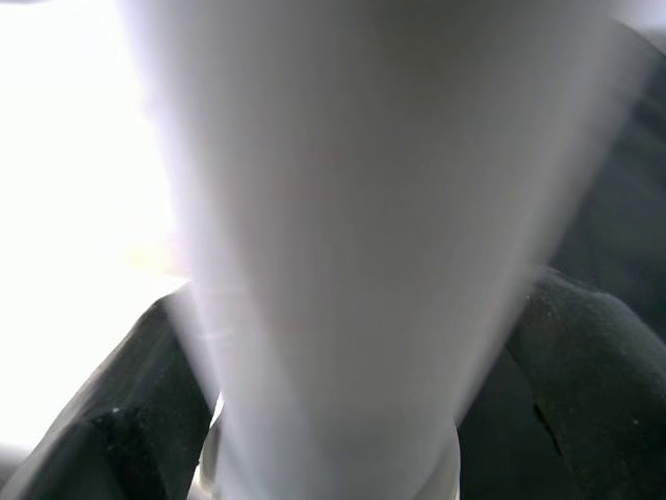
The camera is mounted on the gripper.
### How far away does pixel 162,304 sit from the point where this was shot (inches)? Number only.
2.9

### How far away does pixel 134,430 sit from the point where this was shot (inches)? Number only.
2.4

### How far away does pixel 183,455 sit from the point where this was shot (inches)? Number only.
2.7

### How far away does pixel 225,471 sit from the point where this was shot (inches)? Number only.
2.9

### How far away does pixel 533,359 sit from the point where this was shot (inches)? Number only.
3.1

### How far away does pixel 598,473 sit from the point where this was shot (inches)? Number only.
2.6

